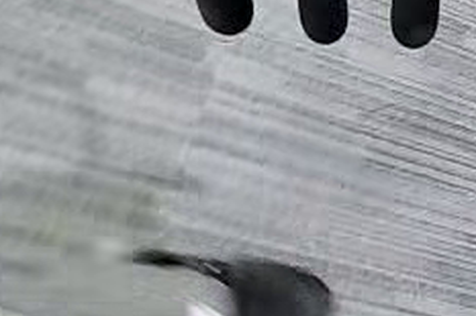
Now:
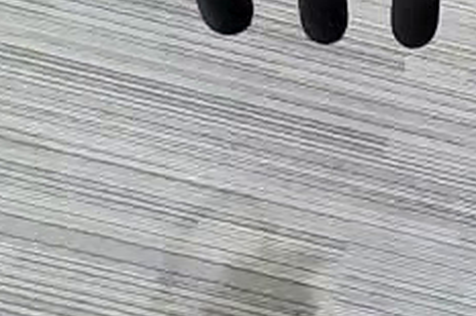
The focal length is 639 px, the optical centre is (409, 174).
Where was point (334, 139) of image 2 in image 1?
out of view
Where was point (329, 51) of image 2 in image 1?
out of view
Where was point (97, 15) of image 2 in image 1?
out of view
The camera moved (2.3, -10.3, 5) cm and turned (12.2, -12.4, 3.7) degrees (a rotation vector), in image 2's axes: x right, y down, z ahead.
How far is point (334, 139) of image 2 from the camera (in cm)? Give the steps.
Same point in image 1: out of view, so can't triangulate
Estimated depth ≈ 69.2 cm
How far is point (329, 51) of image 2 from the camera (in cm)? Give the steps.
Same point in image 1: out of view, so can't triangulate
Estimated depth ≈ 73.8 cm
